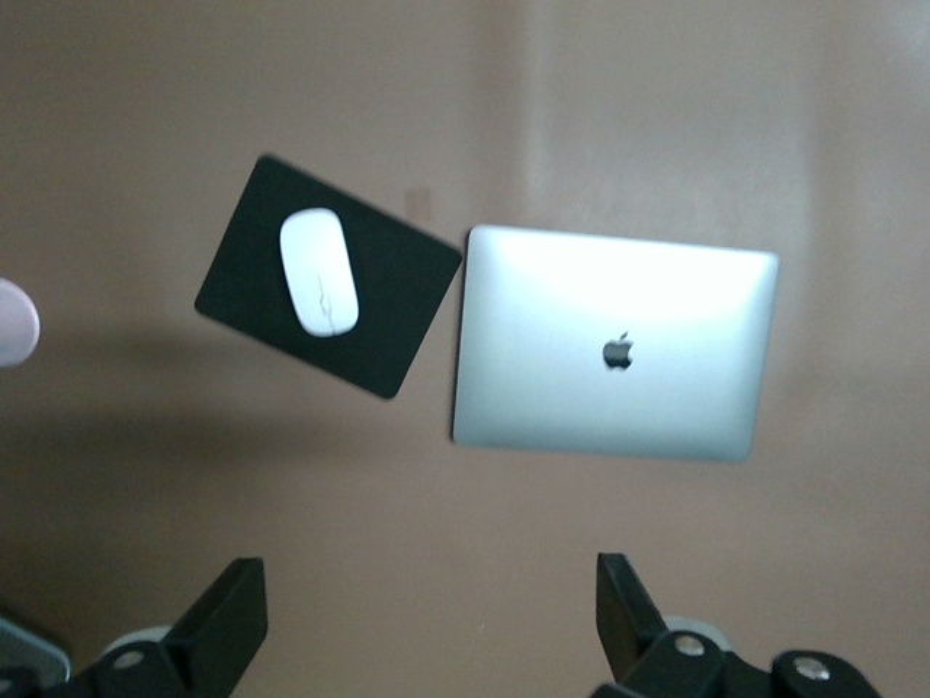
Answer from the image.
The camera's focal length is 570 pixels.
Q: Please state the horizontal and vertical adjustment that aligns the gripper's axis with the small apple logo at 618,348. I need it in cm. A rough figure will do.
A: 15 centimetres to the right; 4 centimetres up
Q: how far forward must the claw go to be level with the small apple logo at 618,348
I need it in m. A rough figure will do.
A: 0.39 metres
